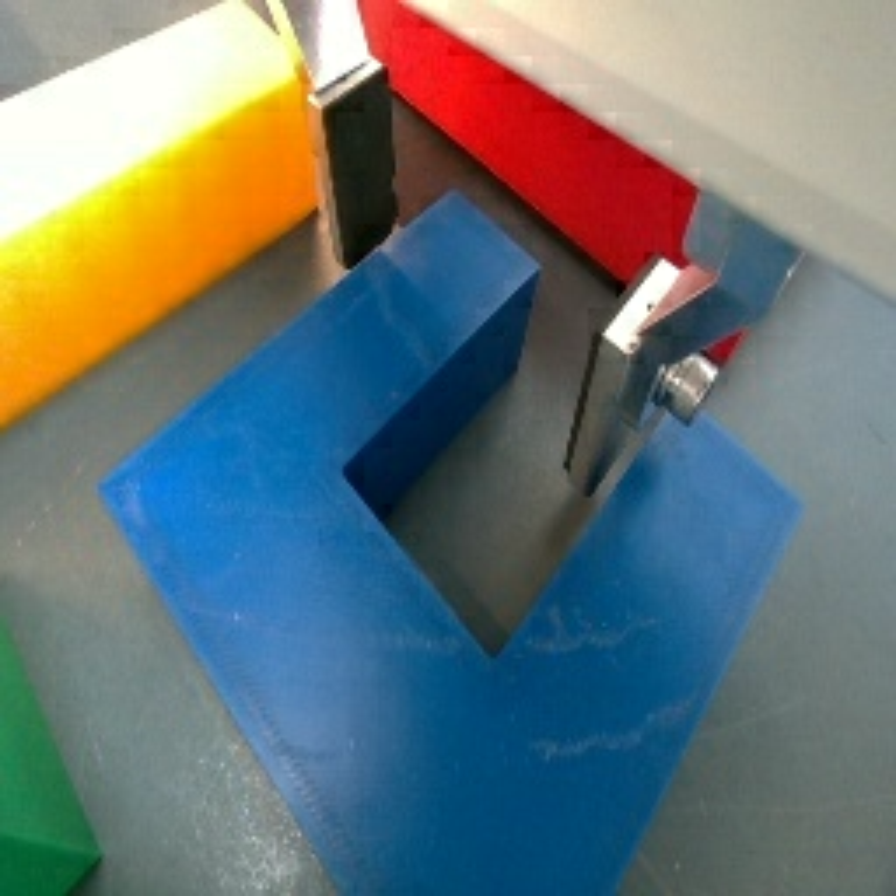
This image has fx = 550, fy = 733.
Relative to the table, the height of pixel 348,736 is 30 mm.
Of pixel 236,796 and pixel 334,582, pixel 236,796 is lower.
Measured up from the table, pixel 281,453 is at 30 mm.
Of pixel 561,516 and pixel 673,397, pixel 561,516 is lower.
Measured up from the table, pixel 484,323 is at 29 mm.
